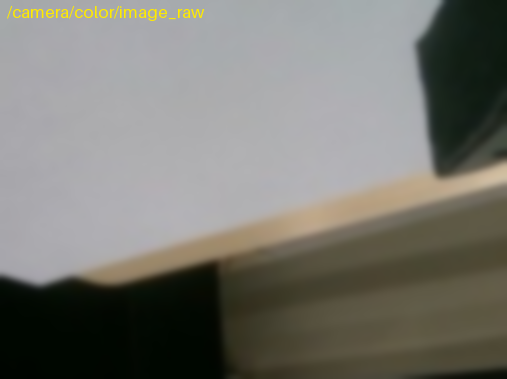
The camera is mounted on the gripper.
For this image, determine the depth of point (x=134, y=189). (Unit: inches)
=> The camera is 17.2 in from point (x=134, y=189).
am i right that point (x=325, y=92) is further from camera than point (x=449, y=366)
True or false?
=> False
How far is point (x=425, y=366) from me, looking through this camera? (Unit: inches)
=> The camera is 58.7 in from point (x=425, y=366).
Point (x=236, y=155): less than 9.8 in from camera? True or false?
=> False
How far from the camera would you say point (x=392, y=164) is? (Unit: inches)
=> Roughly 16.2 in.
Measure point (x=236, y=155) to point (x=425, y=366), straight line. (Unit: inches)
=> My estimate is 49.6 in.
